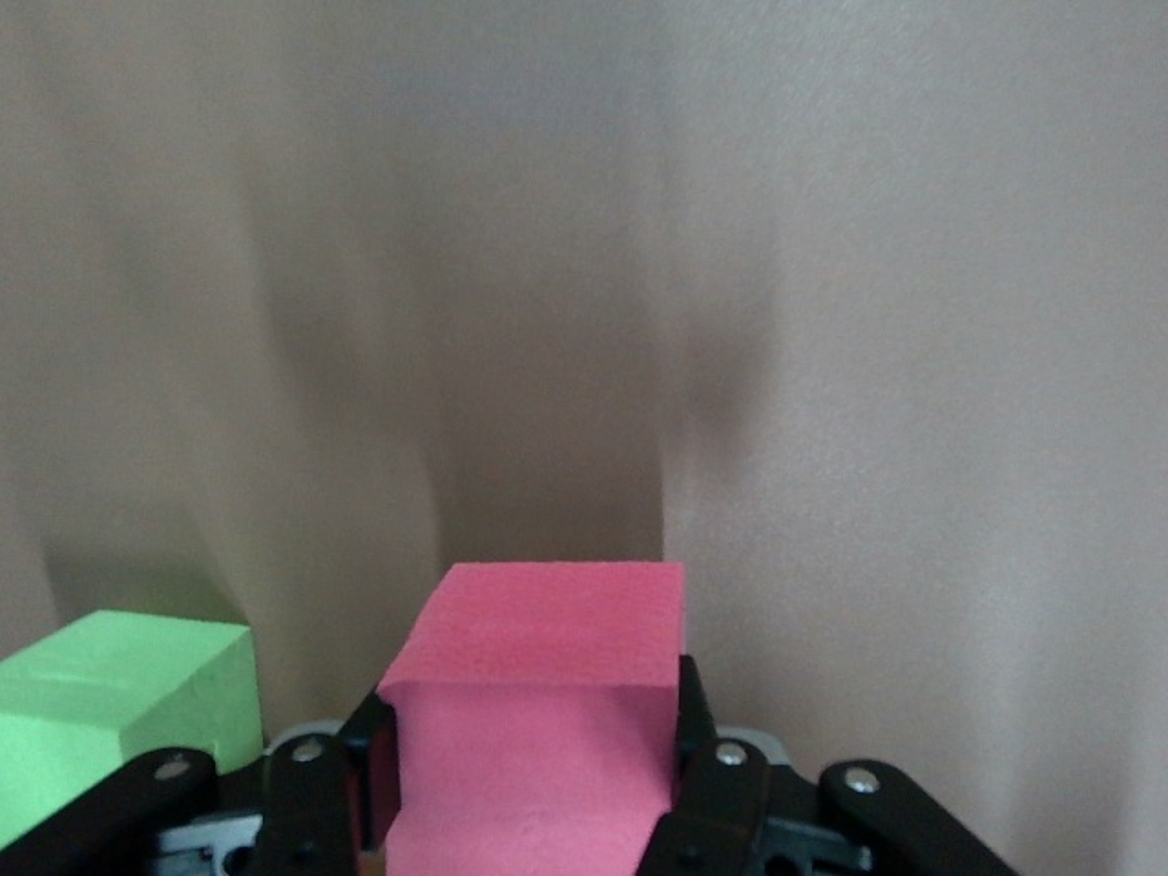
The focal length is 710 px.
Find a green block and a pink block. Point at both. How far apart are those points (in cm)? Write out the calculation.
Green block: at (119, 685), depth ≈ 20.8 cm
Pink block: at (530, 685), depth ≈ 12.9 cm
Offset across the image ≈ 13.2 cm
Depth offset = 20.8 - 12.9 = 7.9 cm
Total distance = sqrt(offset across the image^2 + depth offset^2) = sqrt(13.2^2 + 7.9^2) = 15.4 cm
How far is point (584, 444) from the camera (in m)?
0.209
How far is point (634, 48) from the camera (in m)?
0.181
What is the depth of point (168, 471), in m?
0.233
